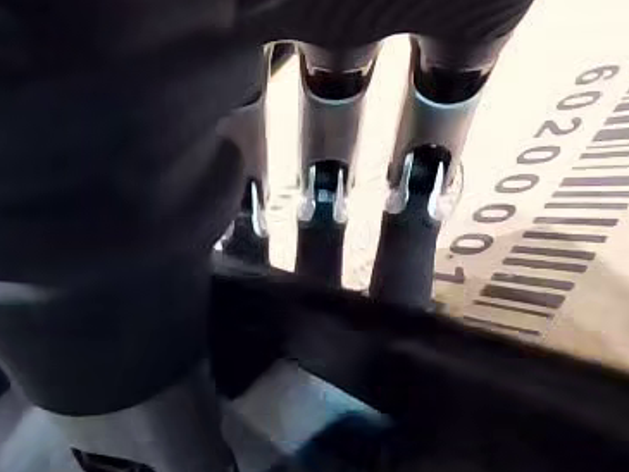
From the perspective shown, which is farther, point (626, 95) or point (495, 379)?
point (626, 95)

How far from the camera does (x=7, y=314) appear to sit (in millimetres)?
56

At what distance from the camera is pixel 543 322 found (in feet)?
0.348

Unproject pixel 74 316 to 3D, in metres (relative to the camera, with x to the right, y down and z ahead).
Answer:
(-0.028, 0.009, 0.058)

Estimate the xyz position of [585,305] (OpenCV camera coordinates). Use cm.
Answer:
(5.1, 1.4, 10.5)

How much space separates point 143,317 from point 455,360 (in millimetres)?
55

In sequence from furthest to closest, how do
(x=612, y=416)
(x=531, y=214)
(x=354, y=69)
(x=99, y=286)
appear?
1. (x=531, y=214)
2. (x=354, y=69)
3. (x=612, y=416)
4. (x=99, y=286)

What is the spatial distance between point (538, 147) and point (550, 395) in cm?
8.1

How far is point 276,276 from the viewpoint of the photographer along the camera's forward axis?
114 millimetres

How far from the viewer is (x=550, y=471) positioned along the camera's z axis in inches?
3.37

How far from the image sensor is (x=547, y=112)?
154mm

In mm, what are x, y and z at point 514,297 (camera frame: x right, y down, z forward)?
(42, 13, 115)

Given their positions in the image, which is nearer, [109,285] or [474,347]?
[109,285]

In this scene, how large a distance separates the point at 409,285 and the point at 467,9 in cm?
5.7

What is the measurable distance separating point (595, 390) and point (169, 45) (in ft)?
0.245

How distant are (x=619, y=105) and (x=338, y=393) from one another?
0.096 metres

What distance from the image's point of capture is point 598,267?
110mm

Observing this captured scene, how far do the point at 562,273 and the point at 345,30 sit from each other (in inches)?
2.85

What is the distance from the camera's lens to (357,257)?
14.5 cm

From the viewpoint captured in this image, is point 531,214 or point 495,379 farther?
point 531,214

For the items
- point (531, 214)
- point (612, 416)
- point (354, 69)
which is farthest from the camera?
point (531, 214)

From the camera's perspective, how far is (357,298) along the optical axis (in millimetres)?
106

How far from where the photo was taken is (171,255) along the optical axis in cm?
6.0
